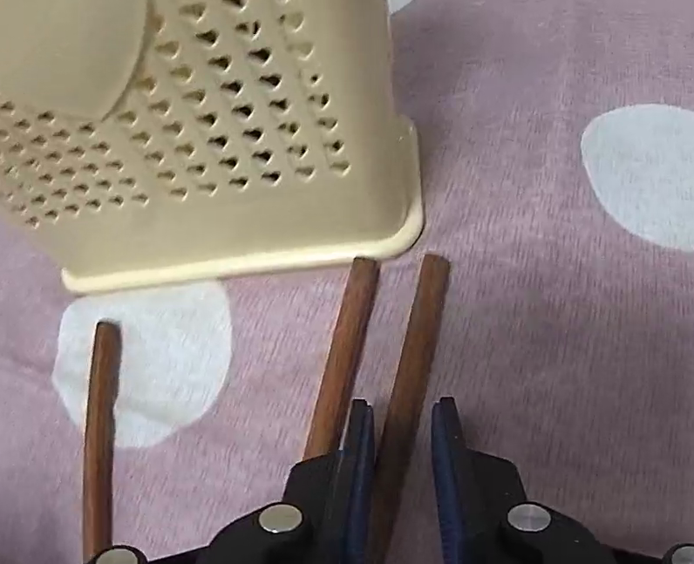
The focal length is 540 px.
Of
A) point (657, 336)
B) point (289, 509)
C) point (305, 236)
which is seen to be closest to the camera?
point (289, 509)

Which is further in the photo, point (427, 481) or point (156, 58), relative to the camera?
point (427, 481)

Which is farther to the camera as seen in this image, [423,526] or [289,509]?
[423,526]

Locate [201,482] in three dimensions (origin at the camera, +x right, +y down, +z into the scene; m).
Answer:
(-0.039, 0.053, 0.132)

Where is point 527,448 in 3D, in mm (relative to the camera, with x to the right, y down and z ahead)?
(42, 40, 118)

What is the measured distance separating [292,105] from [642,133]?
0.125 meters

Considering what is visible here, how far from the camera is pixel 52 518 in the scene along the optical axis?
135 millimetres

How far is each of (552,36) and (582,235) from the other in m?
0.106

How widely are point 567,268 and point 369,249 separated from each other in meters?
0.057

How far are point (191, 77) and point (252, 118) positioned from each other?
17mm

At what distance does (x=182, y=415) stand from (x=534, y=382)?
0.096 meters

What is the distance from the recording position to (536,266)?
0.143m

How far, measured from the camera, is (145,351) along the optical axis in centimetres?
15.7

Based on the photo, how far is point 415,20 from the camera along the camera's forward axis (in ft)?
0.725

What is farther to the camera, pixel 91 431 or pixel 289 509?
pixel 91 431

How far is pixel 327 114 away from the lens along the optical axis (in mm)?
113

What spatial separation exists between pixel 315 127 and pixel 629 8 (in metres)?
0.187

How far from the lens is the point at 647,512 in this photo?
0.102 meters

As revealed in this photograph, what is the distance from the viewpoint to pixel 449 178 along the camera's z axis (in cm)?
16.7

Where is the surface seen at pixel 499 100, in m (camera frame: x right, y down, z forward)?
(0.054, -0.066, 0.182)

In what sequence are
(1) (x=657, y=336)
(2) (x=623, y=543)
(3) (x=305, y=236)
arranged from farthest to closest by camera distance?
1. (3) (x=305, y=236)
2. (1) (x=657, y=336)
3. (2) (x=623, y=543)

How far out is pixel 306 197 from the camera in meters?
0.137

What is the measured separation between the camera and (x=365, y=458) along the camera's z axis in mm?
98
